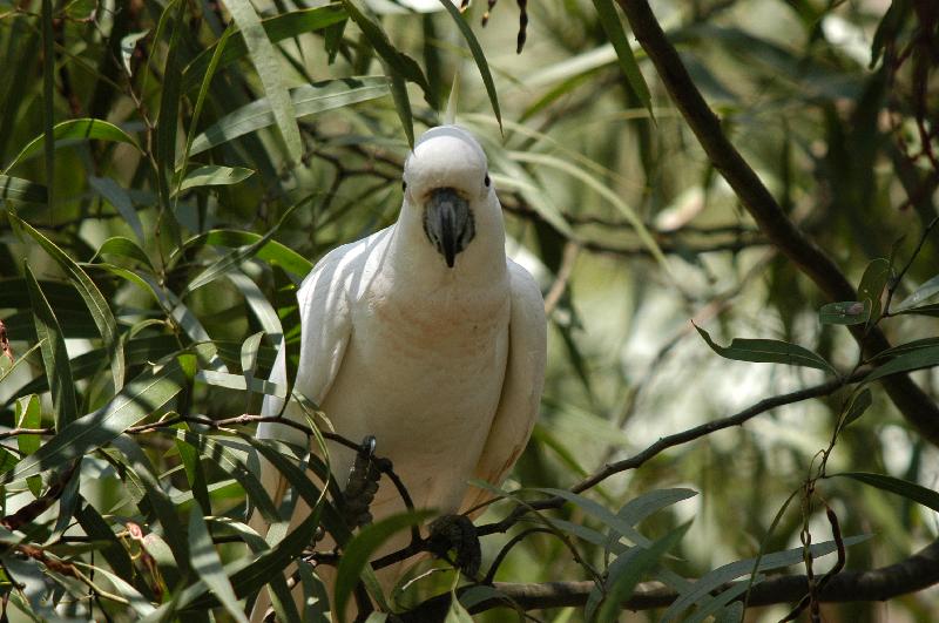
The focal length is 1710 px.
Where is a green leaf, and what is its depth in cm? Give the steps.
Pixel: (301, 107)
Edge pixels: (193, 142), (385, 79)
Apparent size = sqrt((385 - 193)^2 + (142 - 79)^2) = 202 px
Real size: about 12.5 cm
Depth = focal length * real size / apparent size = 1710 * 12.5 / 202 = 105.8 cm
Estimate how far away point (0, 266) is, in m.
1.22
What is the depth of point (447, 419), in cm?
116.7
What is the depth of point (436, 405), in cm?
115.3
